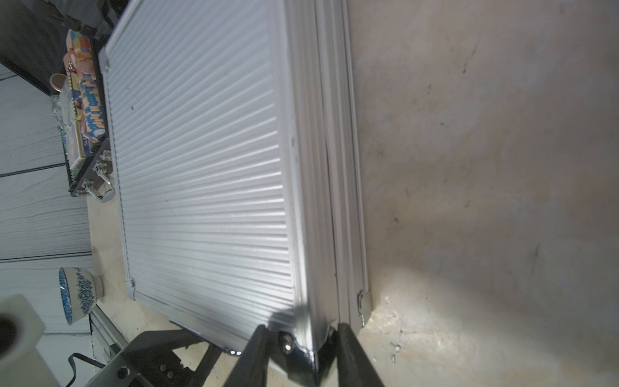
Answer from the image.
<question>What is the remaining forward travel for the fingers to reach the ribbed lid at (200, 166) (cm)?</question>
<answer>Roughly 4.8 cm.</answer>
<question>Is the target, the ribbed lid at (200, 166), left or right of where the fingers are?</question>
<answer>Left.</answer>
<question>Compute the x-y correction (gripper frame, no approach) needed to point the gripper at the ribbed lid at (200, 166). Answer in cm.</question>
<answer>5.7 cm to the left and 5.1 cm up.</answer>
